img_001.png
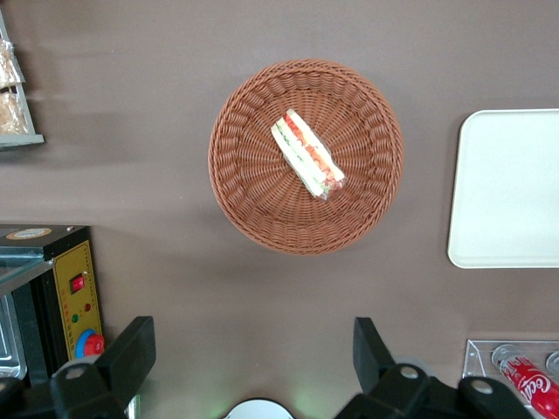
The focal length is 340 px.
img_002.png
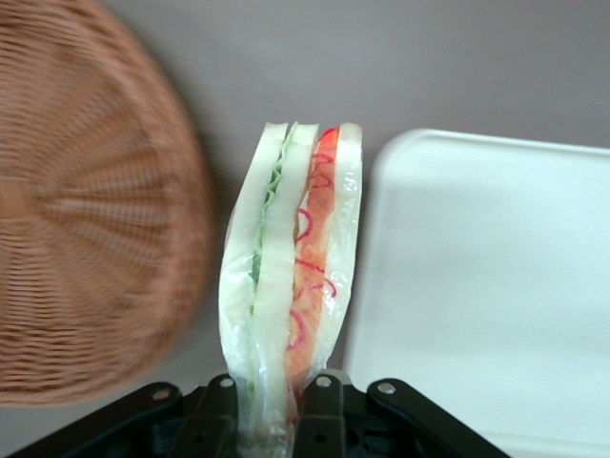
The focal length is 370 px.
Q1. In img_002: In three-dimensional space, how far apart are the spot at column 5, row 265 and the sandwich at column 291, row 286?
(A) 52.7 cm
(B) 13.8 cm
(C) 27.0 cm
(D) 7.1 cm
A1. C

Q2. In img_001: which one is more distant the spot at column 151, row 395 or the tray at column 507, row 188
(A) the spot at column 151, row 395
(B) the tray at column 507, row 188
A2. A

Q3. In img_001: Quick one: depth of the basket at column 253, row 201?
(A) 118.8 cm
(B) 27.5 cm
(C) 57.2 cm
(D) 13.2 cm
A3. C

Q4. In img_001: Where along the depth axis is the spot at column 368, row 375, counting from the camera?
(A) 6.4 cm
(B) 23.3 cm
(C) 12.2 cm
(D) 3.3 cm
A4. C

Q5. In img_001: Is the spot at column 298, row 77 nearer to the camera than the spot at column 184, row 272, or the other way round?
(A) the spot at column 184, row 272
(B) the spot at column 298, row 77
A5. B

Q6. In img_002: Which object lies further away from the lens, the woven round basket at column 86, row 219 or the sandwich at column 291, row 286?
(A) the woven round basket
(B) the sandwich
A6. A

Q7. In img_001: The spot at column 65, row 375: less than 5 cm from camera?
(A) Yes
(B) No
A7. B

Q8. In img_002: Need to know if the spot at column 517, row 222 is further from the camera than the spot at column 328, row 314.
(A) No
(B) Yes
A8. B

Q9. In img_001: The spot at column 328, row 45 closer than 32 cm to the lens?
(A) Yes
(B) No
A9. B

